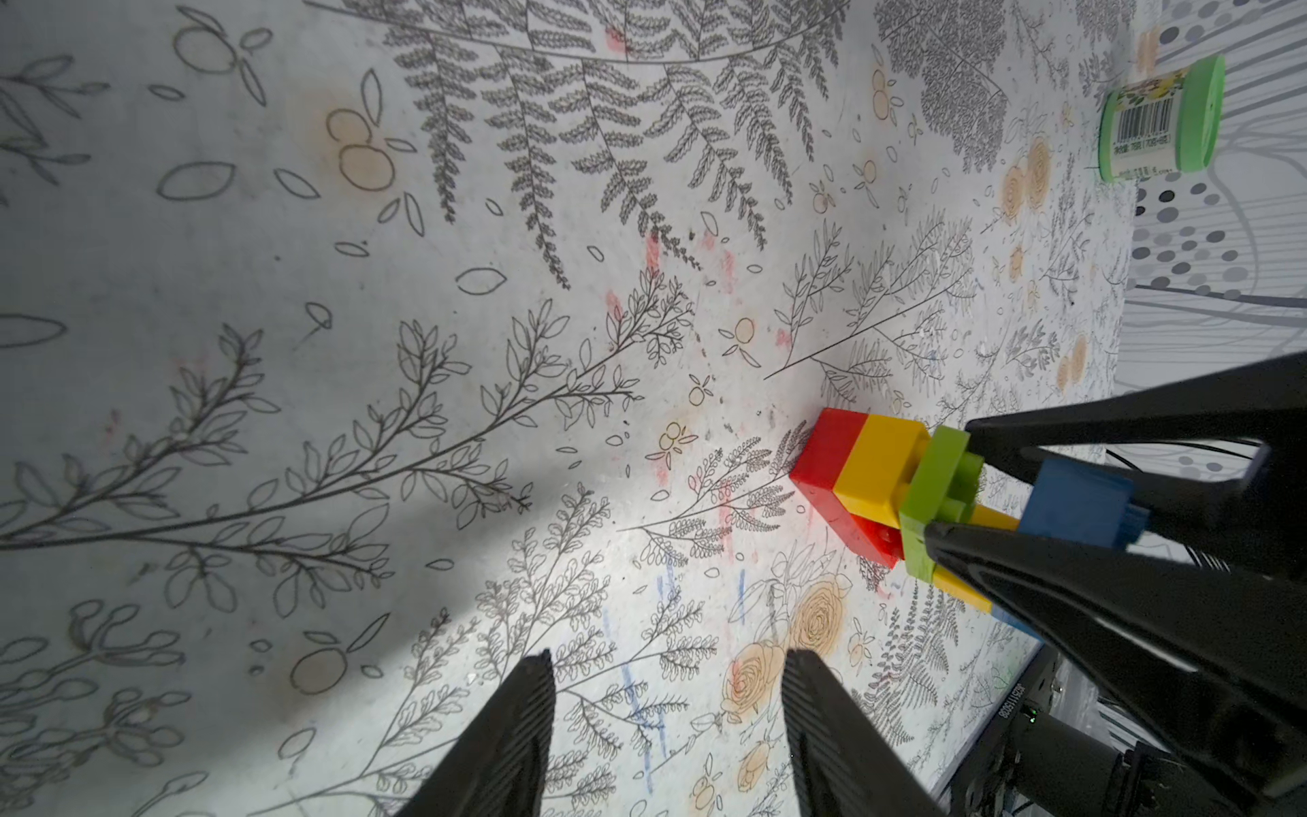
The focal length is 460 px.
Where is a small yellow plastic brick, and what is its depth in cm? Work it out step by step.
Position in the image: (892, 444)
Edge pixels: (863, 516), (897, 418)
Size in the image = √((897 - 863)² + (516 - 418)²) = 104 px
Physical size ≈ 3.4 cm
Distance from the camera = focal length × physical size / size in the image = 460 × 3.4 / 104 = 15.0 cm
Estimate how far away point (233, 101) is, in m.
0.08
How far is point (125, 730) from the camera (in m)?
0.08
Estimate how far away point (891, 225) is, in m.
0.20
